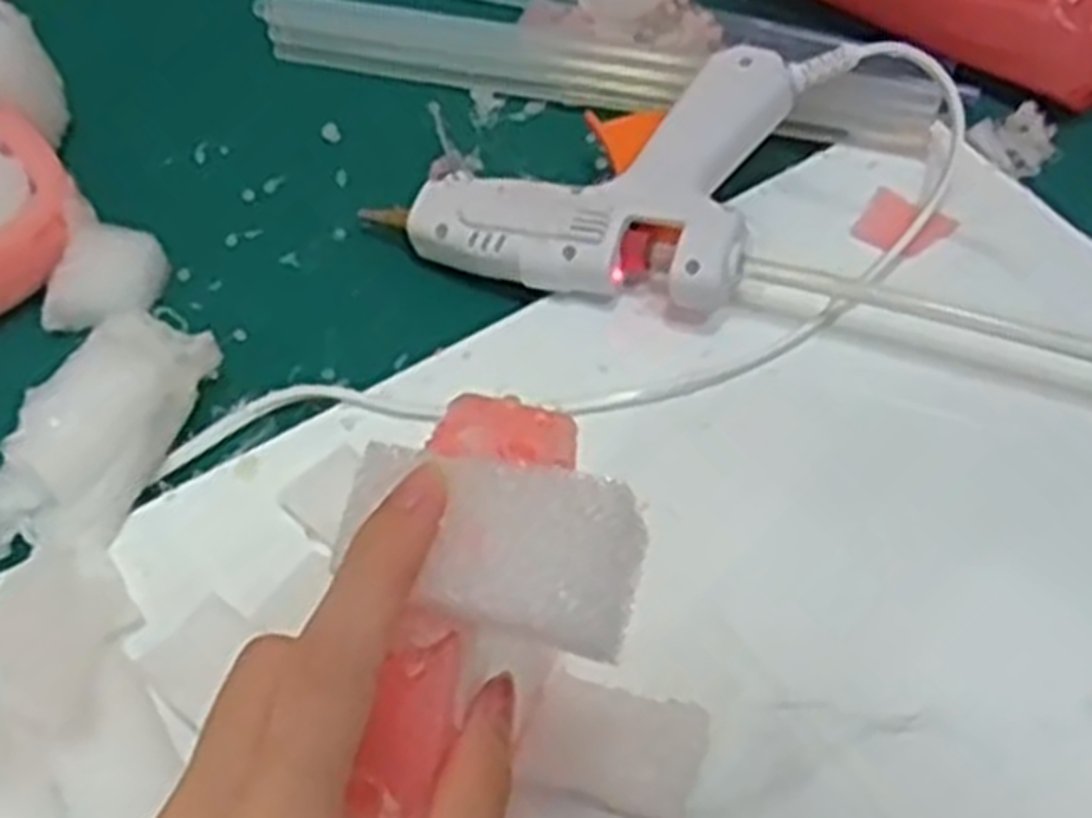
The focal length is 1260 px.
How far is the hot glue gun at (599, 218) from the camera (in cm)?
45.1
